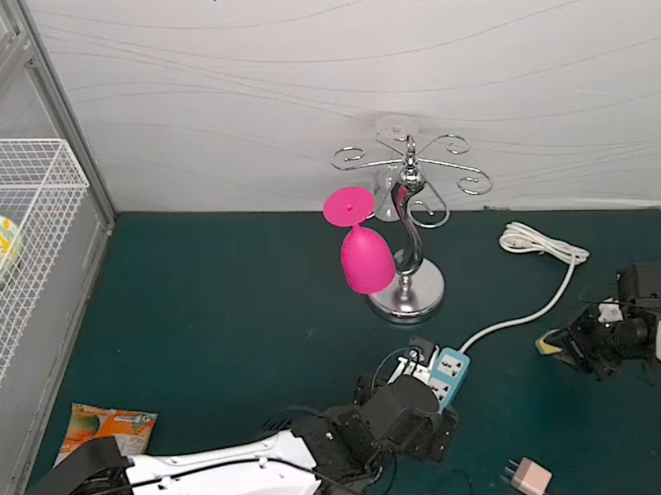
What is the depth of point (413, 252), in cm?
101.7
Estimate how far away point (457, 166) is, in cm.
91.1
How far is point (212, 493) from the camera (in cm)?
49.1
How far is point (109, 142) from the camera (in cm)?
114.0
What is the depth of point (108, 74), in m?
1.018
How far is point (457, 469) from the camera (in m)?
0.900
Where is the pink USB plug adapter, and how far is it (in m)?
(528, 474), 0.866 m
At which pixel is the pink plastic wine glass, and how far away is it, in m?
(368, 262), 0.933 m
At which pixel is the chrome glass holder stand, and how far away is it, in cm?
(415, 291), 112.0 cm
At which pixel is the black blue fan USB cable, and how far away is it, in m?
(467, 475), 0.885 m
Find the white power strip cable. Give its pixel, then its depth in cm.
(515, 237), 115.9 cm
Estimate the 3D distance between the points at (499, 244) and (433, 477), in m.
0.486
